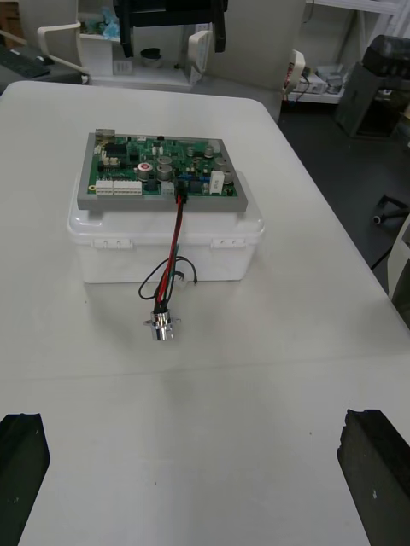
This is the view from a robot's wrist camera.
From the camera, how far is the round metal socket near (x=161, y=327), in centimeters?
36.8 centimeters

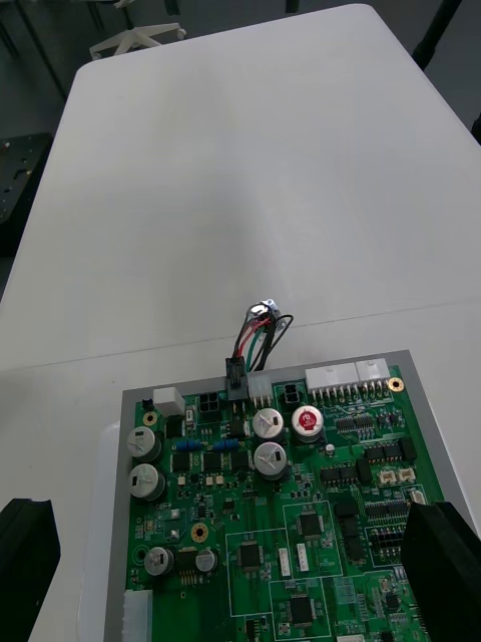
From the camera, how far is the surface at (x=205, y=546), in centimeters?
21.5 centimeters

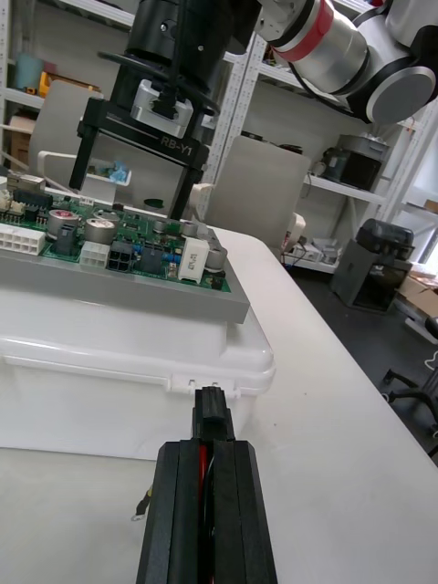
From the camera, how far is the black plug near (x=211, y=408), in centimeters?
11.6 centimeters

